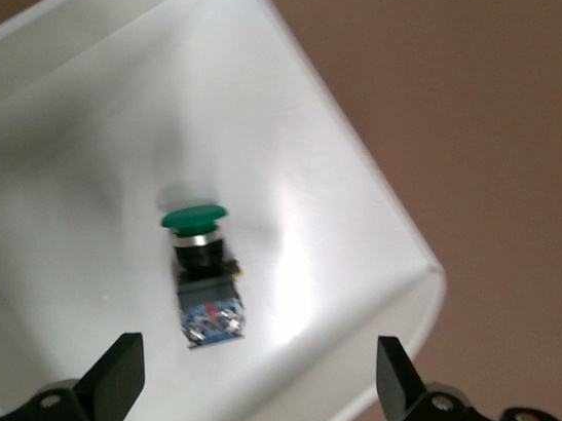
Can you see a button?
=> Yes
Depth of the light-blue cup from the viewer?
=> Not in frame
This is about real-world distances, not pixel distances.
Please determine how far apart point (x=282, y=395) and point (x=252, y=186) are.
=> 13.9 cm
